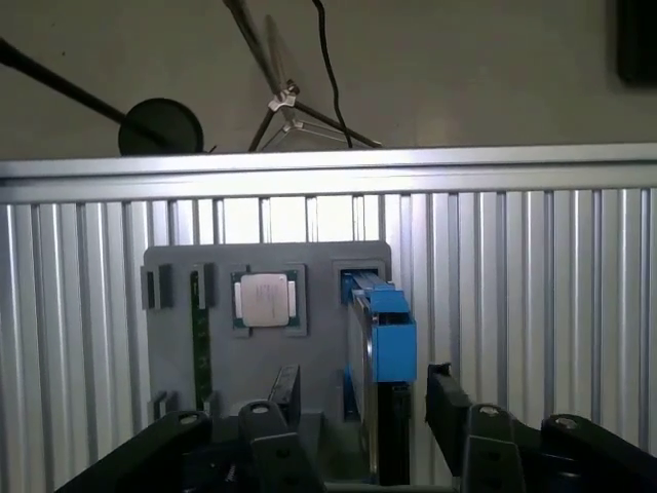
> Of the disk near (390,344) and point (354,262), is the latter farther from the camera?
Yes.
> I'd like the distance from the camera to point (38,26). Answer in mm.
1150 millimeters.
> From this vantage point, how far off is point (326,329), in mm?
330 millimeters.
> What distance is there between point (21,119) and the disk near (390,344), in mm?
1392 millimeters.
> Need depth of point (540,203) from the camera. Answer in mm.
338 millimeters.
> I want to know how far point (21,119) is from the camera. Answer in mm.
1151 millimeters.
